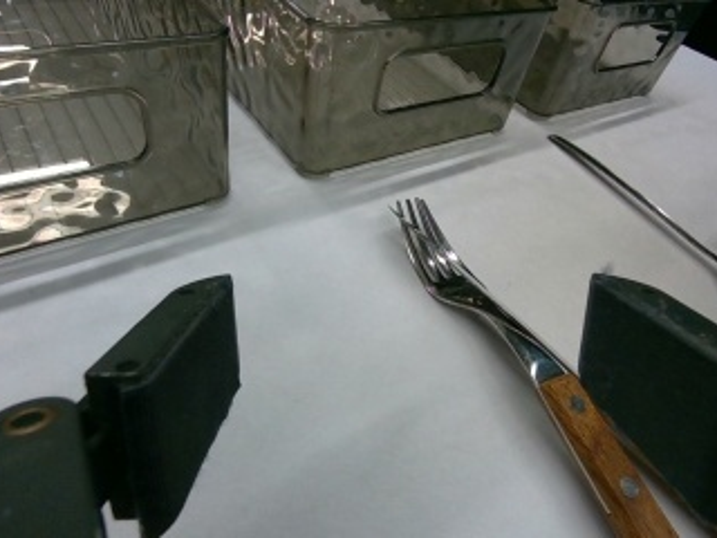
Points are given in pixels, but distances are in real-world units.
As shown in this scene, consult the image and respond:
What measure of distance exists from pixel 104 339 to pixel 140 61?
0.310 feet

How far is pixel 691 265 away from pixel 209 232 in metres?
0.241

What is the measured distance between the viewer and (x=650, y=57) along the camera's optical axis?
13.91 inches

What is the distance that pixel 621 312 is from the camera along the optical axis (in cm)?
8.4

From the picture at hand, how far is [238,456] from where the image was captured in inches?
5.83

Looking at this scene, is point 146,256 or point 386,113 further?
point 386,113

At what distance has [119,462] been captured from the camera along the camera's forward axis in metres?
0.066

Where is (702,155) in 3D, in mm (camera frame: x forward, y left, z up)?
(335, -244, 80)

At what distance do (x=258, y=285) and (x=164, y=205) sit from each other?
2.19 inches

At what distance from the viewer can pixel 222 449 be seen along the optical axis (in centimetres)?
14.9

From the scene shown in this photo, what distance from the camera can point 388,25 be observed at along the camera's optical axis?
8.04 inches

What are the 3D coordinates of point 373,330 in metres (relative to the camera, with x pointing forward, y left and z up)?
(0.188, -0.006, -0.024)

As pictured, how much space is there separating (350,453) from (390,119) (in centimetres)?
16.5

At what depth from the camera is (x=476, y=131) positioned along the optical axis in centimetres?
29.5

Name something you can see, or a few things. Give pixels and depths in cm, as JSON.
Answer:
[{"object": "fork", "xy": [507, 337], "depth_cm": 17.7}]

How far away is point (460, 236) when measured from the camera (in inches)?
9.26

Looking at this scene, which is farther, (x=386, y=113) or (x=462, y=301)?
(x=386, y=113)

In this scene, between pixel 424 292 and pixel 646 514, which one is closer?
pixel 646 514
